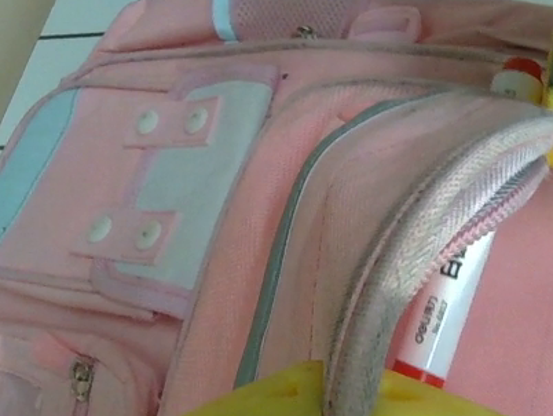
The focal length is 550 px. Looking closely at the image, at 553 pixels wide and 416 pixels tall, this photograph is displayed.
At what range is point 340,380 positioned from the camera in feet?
0.243

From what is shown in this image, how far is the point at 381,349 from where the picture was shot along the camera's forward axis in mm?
75

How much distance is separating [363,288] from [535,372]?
12.8 cm

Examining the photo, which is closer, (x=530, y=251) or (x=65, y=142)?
(x=530, y=251)

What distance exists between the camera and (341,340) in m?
0.076

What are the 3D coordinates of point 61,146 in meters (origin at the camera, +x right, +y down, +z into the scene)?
(-0.120, -0.034, 0.314)

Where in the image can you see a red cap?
[420, 373]

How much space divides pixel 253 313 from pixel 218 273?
0.023 m

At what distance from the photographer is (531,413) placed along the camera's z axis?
169mm

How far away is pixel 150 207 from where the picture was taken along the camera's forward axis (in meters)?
0.260

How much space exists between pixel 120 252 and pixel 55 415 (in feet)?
0.241

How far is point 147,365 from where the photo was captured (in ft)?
0.772

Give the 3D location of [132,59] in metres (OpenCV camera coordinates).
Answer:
(-0.083, -0.086, 0.322)

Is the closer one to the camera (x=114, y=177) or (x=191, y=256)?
(x=191, y=256)

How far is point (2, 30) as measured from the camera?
0.458 meters

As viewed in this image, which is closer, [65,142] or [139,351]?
[139,351]

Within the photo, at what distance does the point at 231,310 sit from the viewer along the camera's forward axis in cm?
20.6

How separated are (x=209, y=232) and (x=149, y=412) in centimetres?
7.6
